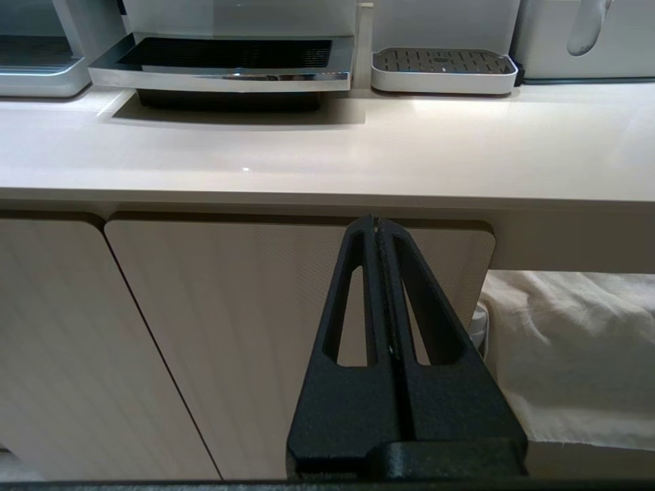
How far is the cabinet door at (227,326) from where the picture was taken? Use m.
Along the camera's viewing axis, the cabinet door at (227,326) is 0.568 metres out.
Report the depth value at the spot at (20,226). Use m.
Looking through the camera, the spot at (20,226) is about 0.472 metres away.
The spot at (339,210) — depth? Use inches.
Measured from the camera, the spot at (339,210) is 17.2 inches away.
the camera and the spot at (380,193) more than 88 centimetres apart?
No.
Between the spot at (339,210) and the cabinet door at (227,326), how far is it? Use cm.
distance from the cabinet door at (227,326) to the spot at (339,210) is roughly 23.4 centimetres
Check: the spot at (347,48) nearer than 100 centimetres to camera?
Yes.
